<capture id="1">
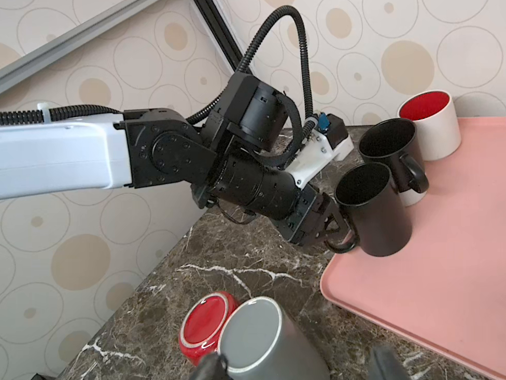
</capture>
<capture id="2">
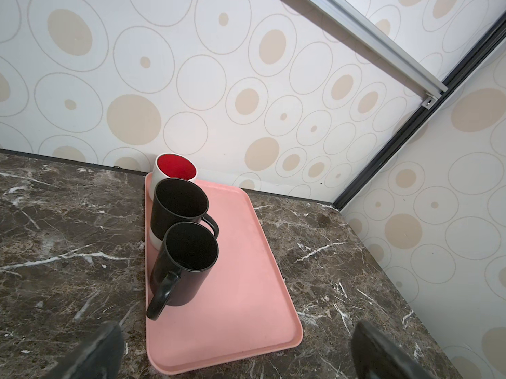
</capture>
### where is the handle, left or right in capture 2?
left

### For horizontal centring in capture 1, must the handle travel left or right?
left

